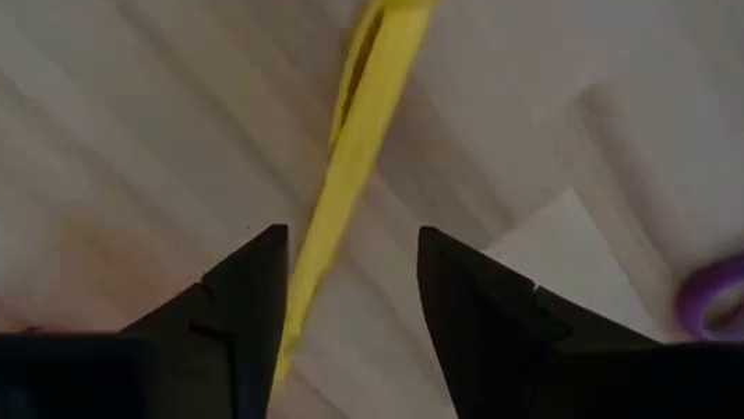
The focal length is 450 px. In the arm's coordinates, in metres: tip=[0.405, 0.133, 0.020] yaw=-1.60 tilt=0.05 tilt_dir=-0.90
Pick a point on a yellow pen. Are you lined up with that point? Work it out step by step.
Yellow pen: pixel (362, 140)
Going straight down, the gripper lands at: (350, 207)
Error right in the image ≈ 0.002 m
Error up in the image ≈ 0.020 m
Image right, in the arm's axes = (cos(yaw), sin(yaw)) = (cos(-1.60), sin(-1.60)) = (-0.029, -1.000)
Image up, in the arm's axes = (-sin(yaw), cos(yaw)) = (1.000, -0.029)
Move = error right × image right + error up × image up = 0.002 × (-0.029, -1.000) + 0.020 × (1.000, -0.029) = (0.020, -0.003) m
Target = tip + move = (0.405, 0.133) + (0.020, -0.003) = (0.425, 0.130) m
Length of the move = √(0.020² + (-0.003)²) = 0.02022 m
Lined up (within 0.02 m)? 0.02022 ≥ 0.02, so no
